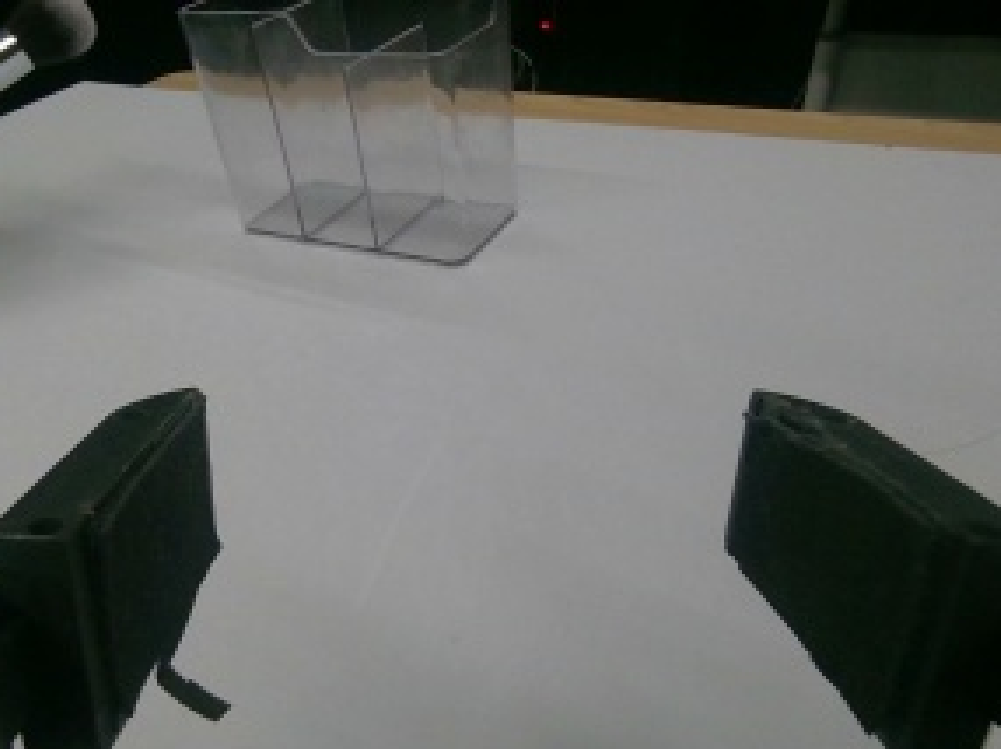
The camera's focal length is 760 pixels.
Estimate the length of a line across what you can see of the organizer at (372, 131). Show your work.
Actual size ≈ 13.3 cm
Edge pixels: (215, 133), (512, 133)
Size in the image = 512 - 215 = 297 px
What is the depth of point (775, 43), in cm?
146.1
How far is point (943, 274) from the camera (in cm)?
27.4
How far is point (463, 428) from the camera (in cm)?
24.6
